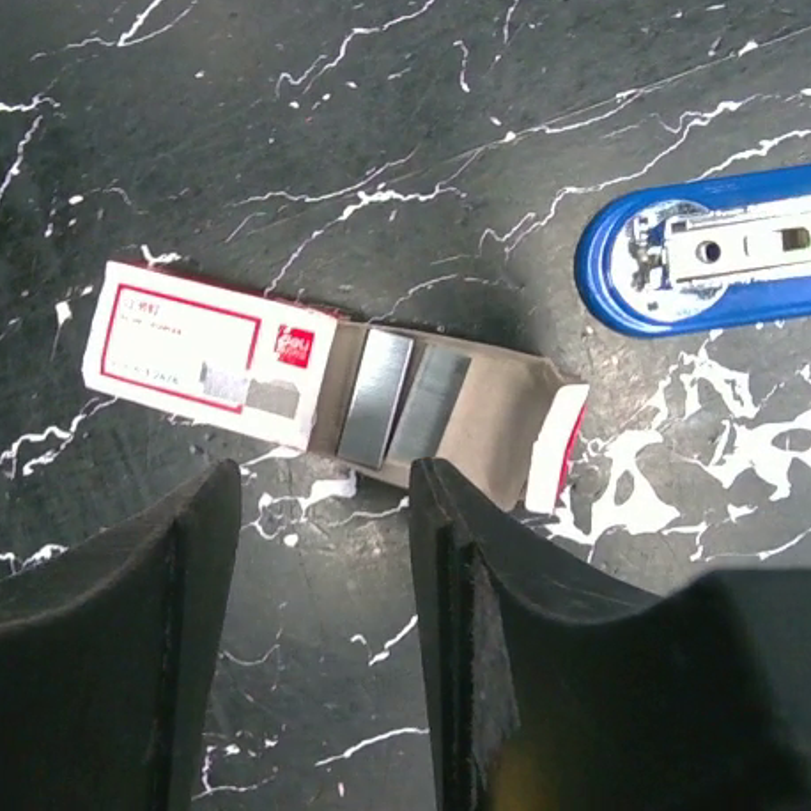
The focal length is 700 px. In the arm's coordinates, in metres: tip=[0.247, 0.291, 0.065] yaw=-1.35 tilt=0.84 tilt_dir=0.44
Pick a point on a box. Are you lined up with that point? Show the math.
Box: pixel (303, 378)
Where the gripper would land, going straight down: (361, 445)
Gap right in the picture: about -0.014 m
Gap up in the picture: about 0.019 m
Picture right, in the arm's axes = (cos(yaw), sin(yaw)) = (cos(-1.35), sin(-1.35)) = (0.219, -0.976)
Picture up, in the arm's axes = (-sin(yaw), cos(yaw)) = (0.976, 0.219)
Move = gap right * picture right + gap up * picture up = -0.014 * (0.219, -0.976) + 0.019 * (0.976, 0.219) = (0.015, 0.018) m
Target = tip + move = (0.247, 0.291) + (0.015, 0.018) = (0.262, 0.309) m
Length of the move = sqrt(0.015^2 + 0.018^2) = 0.023 m
Lined up (within 0.02 m)? 0.023 >= 0.02, so no
